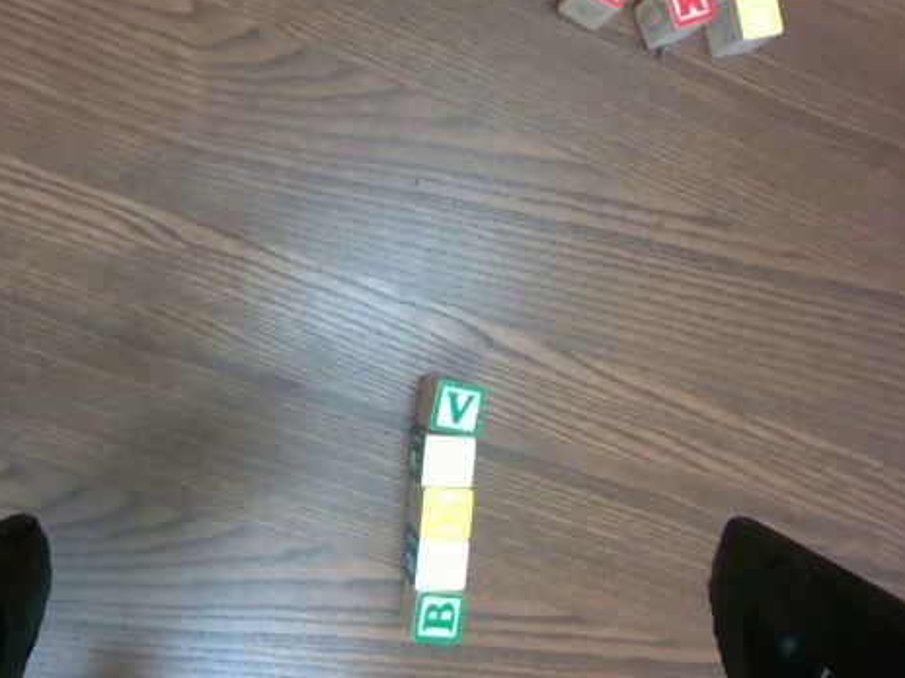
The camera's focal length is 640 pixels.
To fit around the small wooden block located at <443, 452>, the fingers should spread 3.6 centimetres.
In camera coordinates, the small wooden block located at <443, 452> has a depth of 36.5 centimetres.
